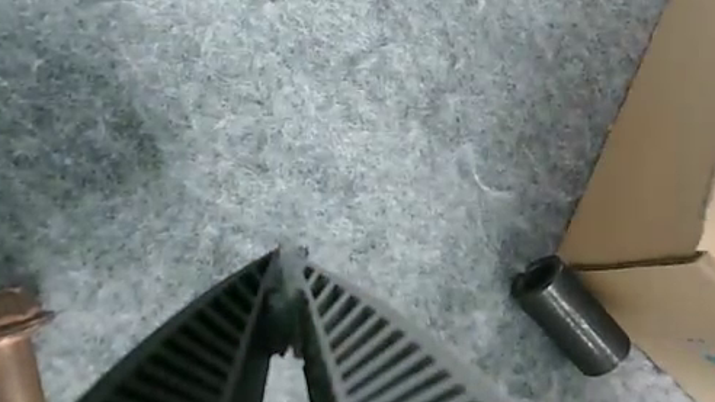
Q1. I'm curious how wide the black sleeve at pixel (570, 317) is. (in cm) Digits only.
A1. 1.7

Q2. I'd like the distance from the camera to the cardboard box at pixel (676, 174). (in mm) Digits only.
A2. 186

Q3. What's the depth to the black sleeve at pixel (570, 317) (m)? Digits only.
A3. 0.188

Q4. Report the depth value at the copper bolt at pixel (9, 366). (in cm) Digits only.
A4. 12.8

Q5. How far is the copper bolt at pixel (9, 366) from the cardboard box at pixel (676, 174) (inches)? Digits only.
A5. 6.9

